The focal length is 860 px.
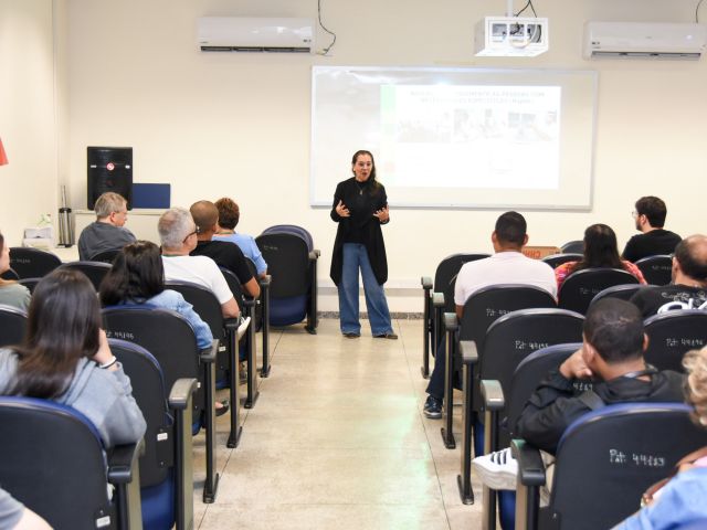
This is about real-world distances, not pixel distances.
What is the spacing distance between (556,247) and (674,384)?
5.82m

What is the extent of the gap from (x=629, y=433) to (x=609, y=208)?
6.35 meters

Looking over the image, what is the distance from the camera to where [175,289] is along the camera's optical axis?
377cm

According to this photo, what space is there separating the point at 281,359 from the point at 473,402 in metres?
2.90

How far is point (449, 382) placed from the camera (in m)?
4.34

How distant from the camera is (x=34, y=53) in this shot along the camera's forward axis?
7023 millimetres

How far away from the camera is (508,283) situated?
13.4 ft

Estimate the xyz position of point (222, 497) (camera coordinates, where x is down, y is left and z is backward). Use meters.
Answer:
(1.00, 0.57, -3.70)

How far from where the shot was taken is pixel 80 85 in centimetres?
786

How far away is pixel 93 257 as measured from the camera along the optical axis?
523cm

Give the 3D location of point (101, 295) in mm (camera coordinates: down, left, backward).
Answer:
(115, 956, -3240)

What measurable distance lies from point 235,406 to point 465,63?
4627mm

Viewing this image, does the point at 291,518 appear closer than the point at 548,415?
No

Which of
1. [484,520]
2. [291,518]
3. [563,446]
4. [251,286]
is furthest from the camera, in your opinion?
[251,286]

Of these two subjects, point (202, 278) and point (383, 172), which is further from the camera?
point (383, 172)

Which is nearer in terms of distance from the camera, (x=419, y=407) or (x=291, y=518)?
(x=291, y=518)

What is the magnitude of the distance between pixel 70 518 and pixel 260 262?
11.9ft

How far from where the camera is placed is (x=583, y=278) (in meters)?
4.25

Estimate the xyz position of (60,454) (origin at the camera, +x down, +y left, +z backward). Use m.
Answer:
(0.44, 0.67, -1.97)

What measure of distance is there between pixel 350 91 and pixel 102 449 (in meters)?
6.18

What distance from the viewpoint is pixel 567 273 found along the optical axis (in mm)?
4539

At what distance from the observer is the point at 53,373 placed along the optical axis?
209 cm

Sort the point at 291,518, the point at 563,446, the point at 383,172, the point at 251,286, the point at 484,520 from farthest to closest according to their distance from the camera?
1. the point at 383,172
2. the point at 251,286
3. the point at 291,518
4. the point at 484,520
5. the point at 563,446
